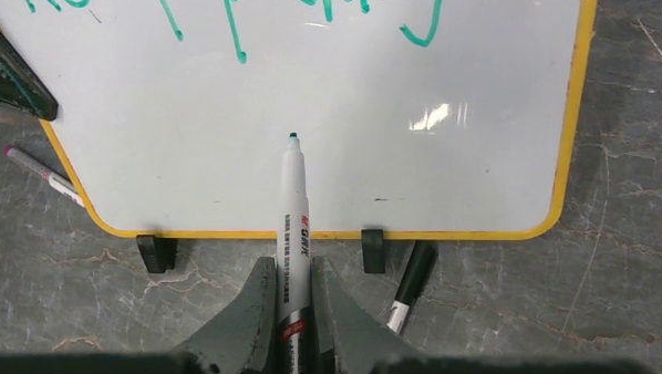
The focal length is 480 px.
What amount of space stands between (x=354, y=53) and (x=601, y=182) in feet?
0.589

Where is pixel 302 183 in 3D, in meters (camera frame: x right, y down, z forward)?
(-0.010, -0.001, 0.159)

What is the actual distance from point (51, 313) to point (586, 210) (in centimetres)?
38.4

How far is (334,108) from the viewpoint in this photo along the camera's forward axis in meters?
0.243

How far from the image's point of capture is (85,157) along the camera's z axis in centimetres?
28.4

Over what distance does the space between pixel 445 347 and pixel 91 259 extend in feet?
0.873

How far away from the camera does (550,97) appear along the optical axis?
22.4 centimetres

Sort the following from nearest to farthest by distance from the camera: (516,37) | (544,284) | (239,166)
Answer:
1. (516,37)
2. (239,166)
3. (544,284)

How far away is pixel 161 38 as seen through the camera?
9.29 inches

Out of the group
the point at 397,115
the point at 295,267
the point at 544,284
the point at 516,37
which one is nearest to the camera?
the point at 295,267

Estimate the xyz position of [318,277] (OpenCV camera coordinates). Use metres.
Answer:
(-0.003, 0.024, 0.125)

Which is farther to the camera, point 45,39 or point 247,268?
point 247,268

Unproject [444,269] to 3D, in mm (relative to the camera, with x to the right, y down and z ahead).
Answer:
(71, 53, 305)

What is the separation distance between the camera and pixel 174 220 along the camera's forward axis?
0.983ft

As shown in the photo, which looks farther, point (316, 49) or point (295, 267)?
point (316, 49)

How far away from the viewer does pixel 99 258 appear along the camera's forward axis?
1.161ft

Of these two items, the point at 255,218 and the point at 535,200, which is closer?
the point at 535,200

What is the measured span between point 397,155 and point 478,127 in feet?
0.136

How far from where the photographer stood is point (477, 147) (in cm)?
24.2

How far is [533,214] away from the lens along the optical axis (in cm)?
25.7

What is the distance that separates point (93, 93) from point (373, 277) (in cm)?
20.1

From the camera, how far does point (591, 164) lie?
302 mm

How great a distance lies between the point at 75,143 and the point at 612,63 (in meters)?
0.335
